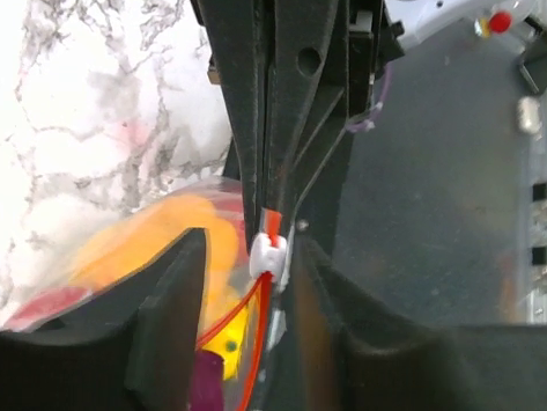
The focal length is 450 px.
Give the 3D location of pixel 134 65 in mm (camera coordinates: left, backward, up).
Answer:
(135, -433, 137)

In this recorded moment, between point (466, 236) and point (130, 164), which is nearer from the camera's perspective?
point (130, 164)

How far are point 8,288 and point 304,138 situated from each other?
29.0cm

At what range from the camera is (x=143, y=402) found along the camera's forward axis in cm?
8.2

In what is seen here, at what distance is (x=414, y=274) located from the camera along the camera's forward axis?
58.1cm

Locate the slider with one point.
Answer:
(268, 255)

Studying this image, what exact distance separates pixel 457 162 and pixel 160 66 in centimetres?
44.8

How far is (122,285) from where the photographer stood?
98 millimetres

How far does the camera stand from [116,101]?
418 millimetres

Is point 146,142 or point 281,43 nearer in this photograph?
point 281,43

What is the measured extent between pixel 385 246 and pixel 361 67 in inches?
15.99

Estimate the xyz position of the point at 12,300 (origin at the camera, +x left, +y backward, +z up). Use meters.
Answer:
(0.204, -0.349, -0.074)

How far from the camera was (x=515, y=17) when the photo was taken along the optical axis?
750 mm

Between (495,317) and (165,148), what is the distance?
520mm

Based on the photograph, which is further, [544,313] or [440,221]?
[544,313]

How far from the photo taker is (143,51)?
44.1 cm

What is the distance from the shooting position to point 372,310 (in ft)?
0.28

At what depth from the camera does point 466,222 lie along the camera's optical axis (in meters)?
0.65

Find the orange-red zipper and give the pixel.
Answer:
(263,321)
